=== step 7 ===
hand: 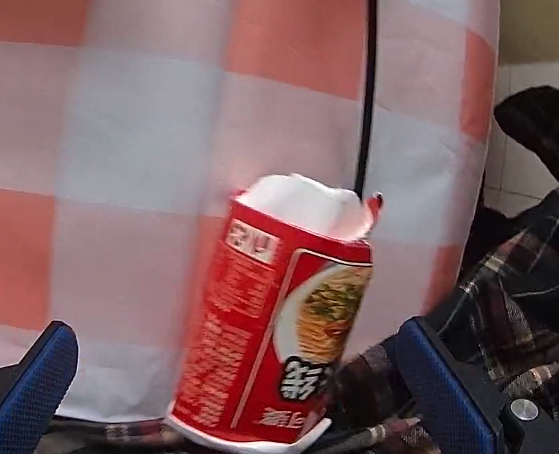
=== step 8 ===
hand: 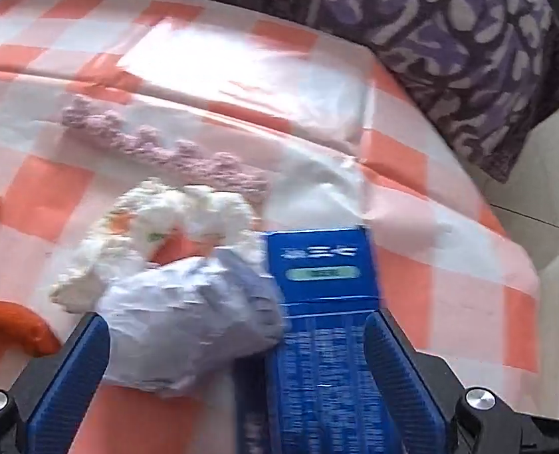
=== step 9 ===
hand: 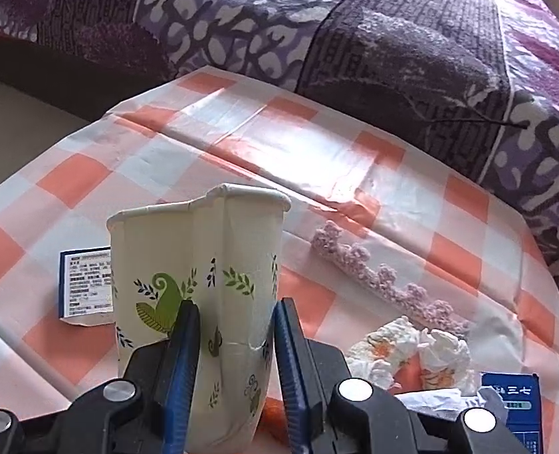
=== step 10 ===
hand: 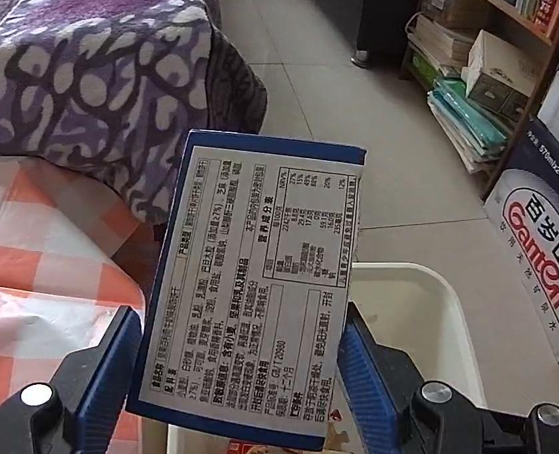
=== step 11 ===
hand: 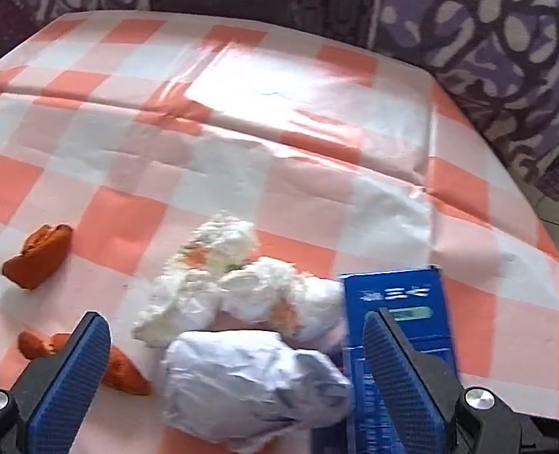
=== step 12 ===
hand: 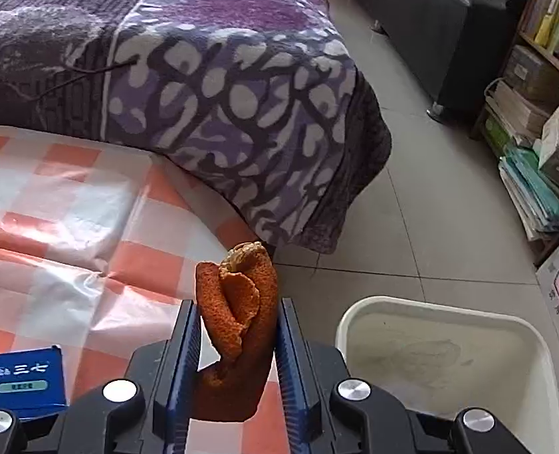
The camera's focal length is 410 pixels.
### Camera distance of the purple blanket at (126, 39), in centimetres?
40.0 cm.

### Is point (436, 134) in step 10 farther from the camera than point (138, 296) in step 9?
Yes.

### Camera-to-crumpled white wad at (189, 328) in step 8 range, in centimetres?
14.9 cm.

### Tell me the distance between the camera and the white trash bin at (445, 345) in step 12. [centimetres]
36.7 cm.

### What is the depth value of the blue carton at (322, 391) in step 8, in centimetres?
16.3 cm.

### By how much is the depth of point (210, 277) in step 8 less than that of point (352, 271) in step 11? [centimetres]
9.2 cm.

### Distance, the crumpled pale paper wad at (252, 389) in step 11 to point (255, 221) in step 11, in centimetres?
12.5 cm.

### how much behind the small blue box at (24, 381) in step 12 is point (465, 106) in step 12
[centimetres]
88.4 cm.

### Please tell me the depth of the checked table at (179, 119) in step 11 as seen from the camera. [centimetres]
29.6 cm.

